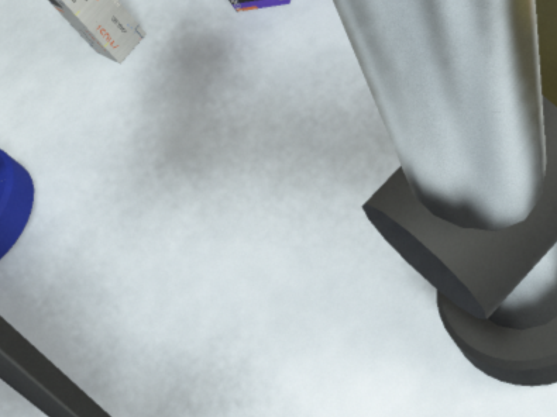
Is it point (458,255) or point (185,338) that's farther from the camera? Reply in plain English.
Measured from the camera, the farther of point (458,255) and point (185,338) is point (185,338).
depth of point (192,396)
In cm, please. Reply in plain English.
As far as I can tell, point (192,396) is 60.3 cm from the camera.
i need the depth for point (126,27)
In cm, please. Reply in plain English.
The distance between the lens and point (126,27) is 81.8 cm.
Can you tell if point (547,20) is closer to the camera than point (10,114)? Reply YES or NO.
YES
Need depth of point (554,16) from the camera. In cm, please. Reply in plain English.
From the lens, point (554,16) is about 44.7 cm away.
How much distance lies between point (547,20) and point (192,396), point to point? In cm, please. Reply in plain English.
The vector from point (547,20) to point (192,396) has a length of 34.1 cm.
